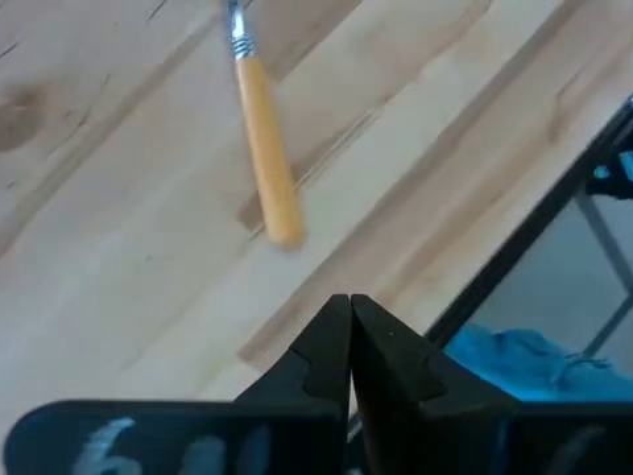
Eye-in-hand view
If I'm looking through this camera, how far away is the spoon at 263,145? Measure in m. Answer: 0.222 m
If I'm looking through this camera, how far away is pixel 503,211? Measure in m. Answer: 0.296 m
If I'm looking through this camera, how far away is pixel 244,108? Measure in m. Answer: 0.217 m
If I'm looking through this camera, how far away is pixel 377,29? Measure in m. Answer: 0.235 m
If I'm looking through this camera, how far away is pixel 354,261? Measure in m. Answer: 0.260 m
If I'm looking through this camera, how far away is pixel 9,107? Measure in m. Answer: 0.181 m
